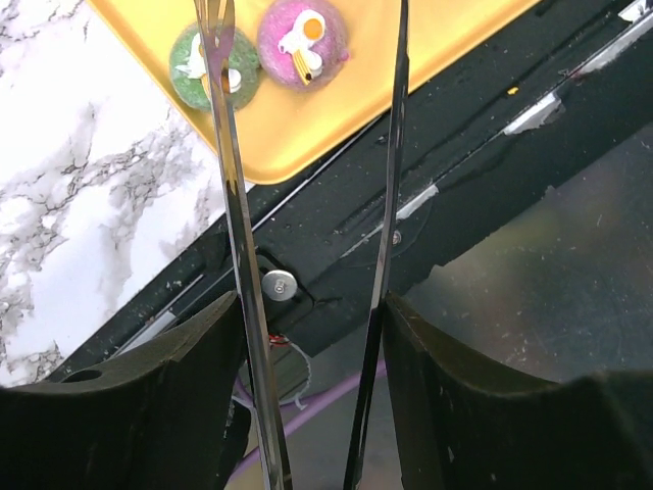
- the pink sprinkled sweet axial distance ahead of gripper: 15.8 cm
